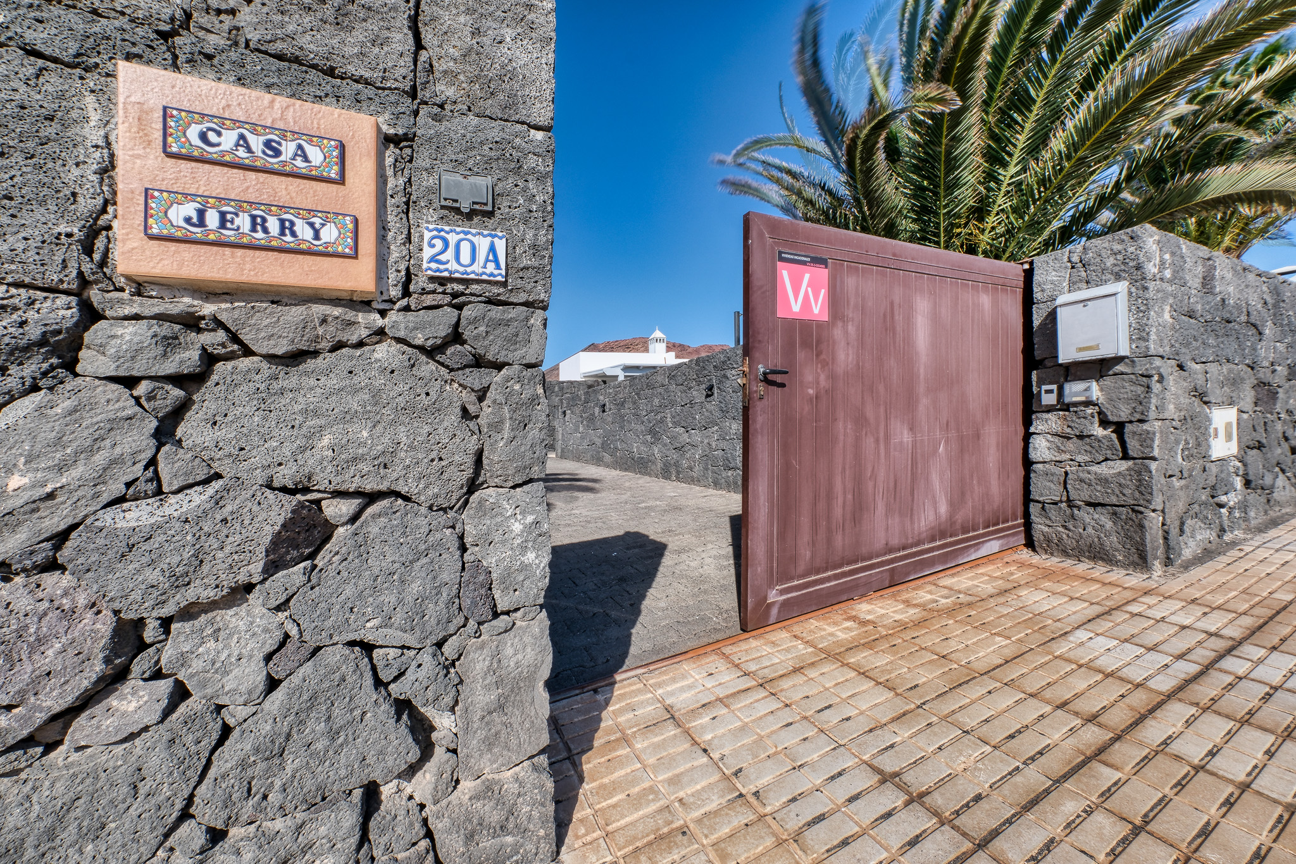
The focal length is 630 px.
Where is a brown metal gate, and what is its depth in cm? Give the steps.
Location: (874, 416)
Endpoints: (854, 595), (893, 241)
Apparent span = sqrt((893 - 854)**2 + (595 - 241)**2) = 356 px
Actual span ~ 162.4 cm
Depth = focal length * actual span / apparent span = 630 * 162.4 / 356 = 287.4 cm
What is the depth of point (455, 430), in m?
1.522
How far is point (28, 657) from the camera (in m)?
1.268
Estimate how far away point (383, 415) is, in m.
1.472
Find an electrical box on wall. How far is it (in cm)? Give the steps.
Location: (1094, 324)
Endpoints: (1059, 362), (1127, 283)
Apparent span = sqrt((1127 - 1059)**2 + (362 - 283)**2) = 104 px
Actual span ~ 51.4 cm
Depth = focal length * actual span / apparent span = 630 * 51.4 / 104 = 311.4 cm
